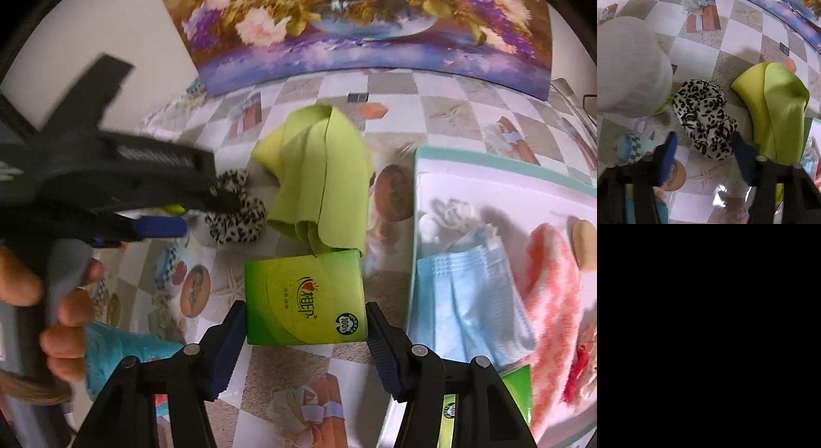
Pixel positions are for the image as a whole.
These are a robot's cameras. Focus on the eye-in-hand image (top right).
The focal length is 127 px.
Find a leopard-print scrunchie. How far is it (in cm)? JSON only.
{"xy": [706, 119], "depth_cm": 11.4}
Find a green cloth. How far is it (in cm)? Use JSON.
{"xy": [780, 109], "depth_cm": 11.9}
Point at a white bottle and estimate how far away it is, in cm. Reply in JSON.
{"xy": [621, 72], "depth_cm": 4.4}
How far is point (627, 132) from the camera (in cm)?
13.4
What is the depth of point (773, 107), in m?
0.123
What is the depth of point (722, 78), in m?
0.158
